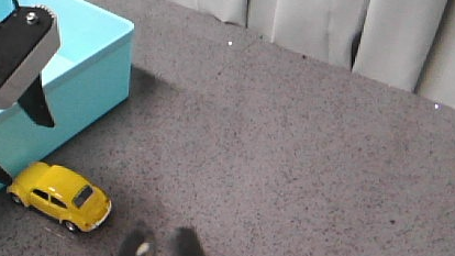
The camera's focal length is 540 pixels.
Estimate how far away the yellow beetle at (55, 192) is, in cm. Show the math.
Real size ≈ 10.0 cm
Edges: (19, 173), (105, 218)
Apparent size = sqrt((105 - 19)^2 + (218 - 173)^2) = 97 px
Depth = focal length * real size / apparent size = 540 * 10.0 / 97 = 55.7 cm
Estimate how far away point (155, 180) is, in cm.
56.7
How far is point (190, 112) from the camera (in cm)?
64.7
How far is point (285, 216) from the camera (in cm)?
52.8
